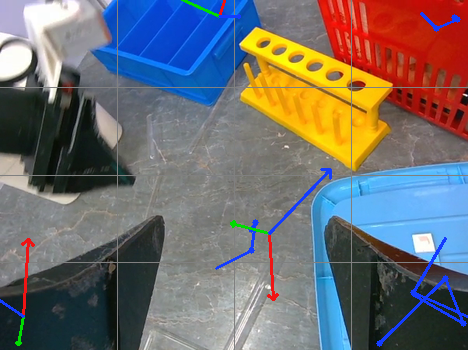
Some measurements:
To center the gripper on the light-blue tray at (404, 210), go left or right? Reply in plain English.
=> Relative to the gripper, the light-blue tray at (404, 210) is on the right.
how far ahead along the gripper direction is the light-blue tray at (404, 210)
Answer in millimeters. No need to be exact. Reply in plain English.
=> The fingertips would draw level with the light-blue tray at (404, 210) after a forward move of 121 mm.
